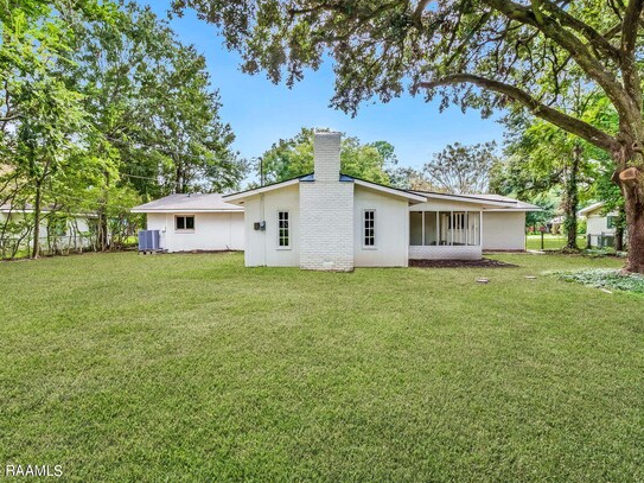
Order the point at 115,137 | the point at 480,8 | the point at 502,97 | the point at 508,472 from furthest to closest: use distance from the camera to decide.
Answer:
the point at 115,137, the point at 502,97, the point at 480,8, the point at 508,472

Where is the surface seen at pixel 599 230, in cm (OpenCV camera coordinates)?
(1929, -73, 2217)

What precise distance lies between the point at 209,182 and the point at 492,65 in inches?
992

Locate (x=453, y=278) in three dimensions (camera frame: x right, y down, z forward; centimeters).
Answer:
(364, 101, 897)

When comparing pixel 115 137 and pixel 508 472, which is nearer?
pixel 508 472

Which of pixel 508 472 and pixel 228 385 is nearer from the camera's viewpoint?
pixel 508 472

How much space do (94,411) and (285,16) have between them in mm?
9287

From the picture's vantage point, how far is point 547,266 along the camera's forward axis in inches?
449

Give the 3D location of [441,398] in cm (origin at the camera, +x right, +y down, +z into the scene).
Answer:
(104, 136, 284)

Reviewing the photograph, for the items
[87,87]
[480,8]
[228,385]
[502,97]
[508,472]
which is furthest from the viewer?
[87,87]

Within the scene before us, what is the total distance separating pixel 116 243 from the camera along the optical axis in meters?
20.7

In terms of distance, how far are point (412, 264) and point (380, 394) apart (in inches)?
388

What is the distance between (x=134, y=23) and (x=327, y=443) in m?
24.2

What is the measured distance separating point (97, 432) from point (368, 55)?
10.5m

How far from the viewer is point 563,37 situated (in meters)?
7.34

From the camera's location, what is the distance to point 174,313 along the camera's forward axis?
5664 millimetres

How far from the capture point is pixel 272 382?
10.5 feet

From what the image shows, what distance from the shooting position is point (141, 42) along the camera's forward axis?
20.5m

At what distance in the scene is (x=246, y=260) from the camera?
11.6m

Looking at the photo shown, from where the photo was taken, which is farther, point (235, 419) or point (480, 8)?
point (480, 8)

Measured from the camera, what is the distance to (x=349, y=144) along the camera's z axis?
1208 inches

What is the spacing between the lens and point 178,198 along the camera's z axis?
823 inches

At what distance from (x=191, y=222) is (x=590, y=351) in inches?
730
